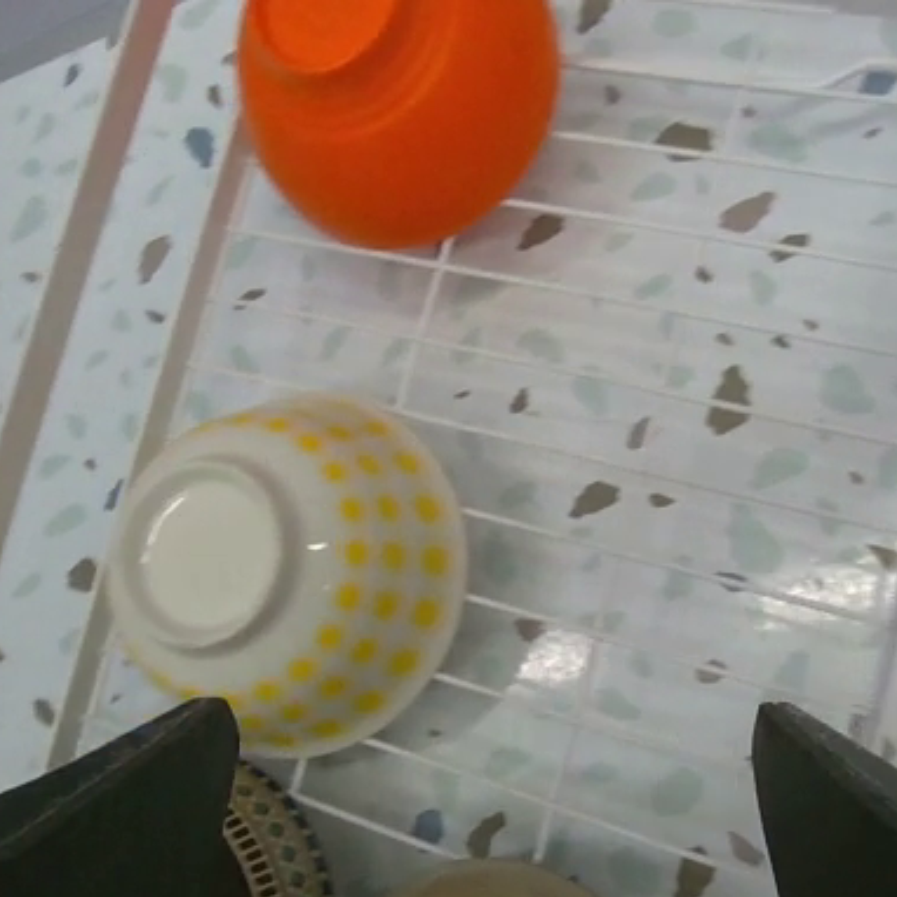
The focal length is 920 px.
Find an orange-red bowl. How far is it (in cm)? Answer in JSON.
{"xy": [395, 116], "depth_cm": 26.7}
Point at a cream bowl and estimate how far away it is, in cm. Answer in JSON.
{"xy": [285, 569], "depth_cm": 24.6}
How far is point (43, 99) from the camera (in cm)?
41.9
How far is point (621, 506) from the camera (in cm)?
32.8
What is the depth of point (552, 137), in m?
0.352
